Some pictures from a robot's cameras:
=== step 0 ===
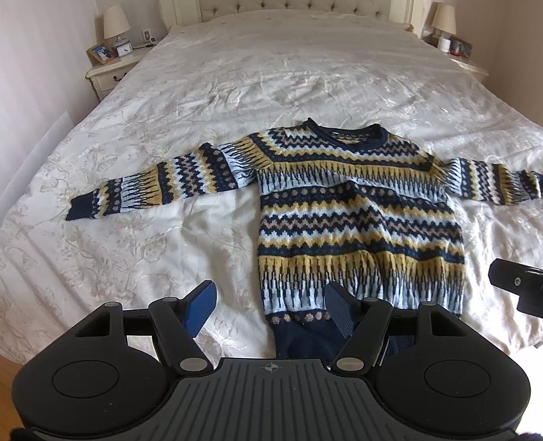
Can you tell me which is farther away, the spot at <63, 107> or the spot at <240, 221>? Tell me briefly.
Farther: the spot at <63, 107>

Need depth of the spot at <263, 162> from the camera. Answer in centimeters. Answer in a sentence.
It's roughly 52.9 centimeters from the lens.

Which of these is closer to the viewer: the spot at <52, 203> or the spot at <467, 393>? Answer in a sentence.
The spot at <467, 393> is nearer the lens.

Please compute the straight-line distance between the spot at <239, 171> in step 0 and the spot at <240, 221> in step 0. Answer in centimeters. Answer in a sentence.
They're about 11.3 centimeters apart.

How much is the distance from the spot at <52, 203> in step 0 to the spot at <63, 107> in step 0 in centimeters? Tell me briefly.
Somewhere around 130.6 centimeters.

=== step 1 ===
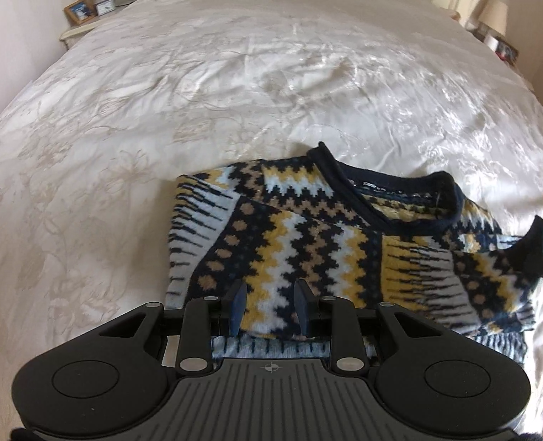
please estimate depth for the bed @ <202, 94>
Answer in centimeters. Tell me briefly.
Estimated at 36.2 centimeters.

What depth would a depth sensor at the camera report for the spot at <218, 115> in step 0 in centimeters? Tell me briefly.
Depth: 65.2 centimeters.

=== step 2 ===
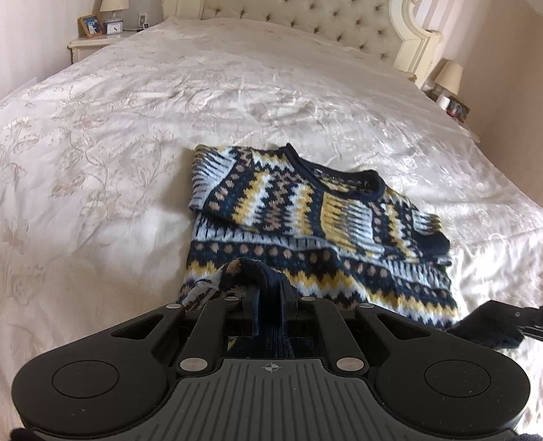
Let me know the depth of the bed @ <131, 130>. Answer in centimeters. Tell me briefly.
Looks like 40.8 centimeters.

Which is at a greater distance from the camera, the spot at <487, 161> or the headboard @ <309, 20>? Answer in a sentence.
It would be the headboard @ <309, 20>.

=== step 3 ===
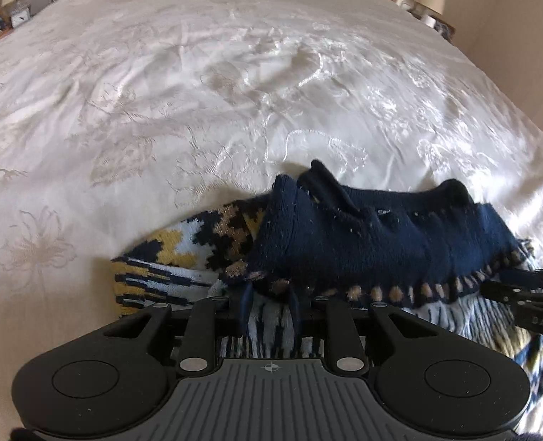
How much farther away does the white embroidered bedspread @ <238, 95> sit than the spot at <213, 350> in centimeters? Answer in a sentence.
It's 19.6 centimeters deeper.

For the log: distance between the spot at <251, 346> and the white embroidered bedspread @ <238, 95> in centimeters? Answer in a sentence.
The distance is about 24.2 centimeters.

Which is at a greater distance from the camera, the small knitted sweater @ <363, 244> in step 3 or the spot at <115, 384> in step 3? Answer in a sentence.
The small knitted sweater @ <363, 244> in step 3 is more distant.

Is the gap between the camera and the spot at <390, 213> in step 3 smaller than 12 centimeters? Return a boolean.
False

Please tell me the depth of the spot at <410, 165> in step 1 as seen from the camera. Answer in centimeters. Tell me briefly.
Somewhere near 31.4 centimeters.

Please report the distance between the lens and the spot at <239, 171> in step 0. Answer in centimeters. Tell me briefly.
Maybe 50.8 centimeters.

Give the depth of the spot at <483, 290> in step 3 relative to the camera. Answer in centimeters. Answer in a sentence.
It's roughly 17.4 centimeters from the lens.

